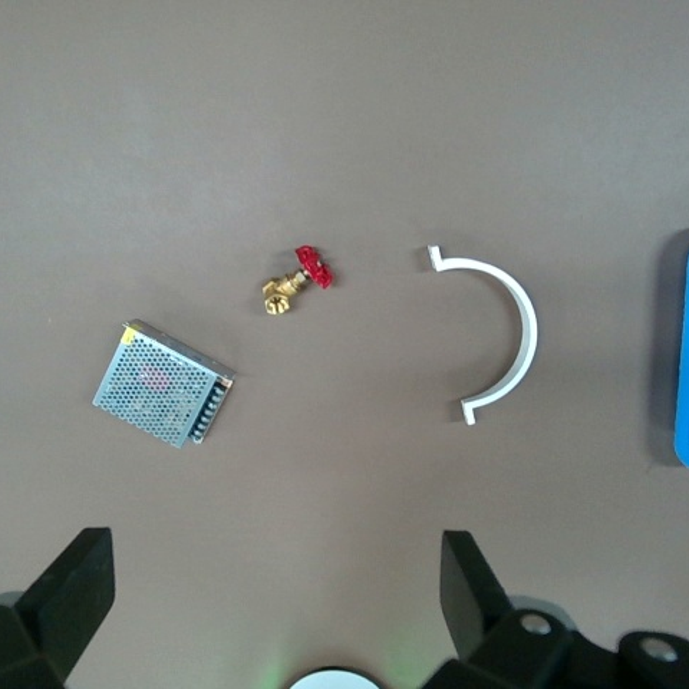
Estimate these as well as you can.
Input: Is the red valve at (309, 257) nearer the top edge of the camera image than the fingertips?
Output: Yes.
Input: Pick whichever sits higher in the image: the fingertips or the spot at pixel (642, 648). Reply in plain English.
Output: In the image, the fingertips appear higher than the spot at pixel (642, 648).
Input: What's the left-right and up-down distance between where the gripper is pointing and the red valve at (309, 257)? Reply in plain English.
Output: Before approaching the red valve at (309, 257), the arm must first move 0.7 centimeters right and 12.0 centimeters up.
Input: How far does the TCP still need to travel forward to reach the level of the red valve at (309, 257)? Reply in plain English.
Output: The remaining forward travel before the fingers are even with the red valve at (309, 257) is 40.8 centimeters.
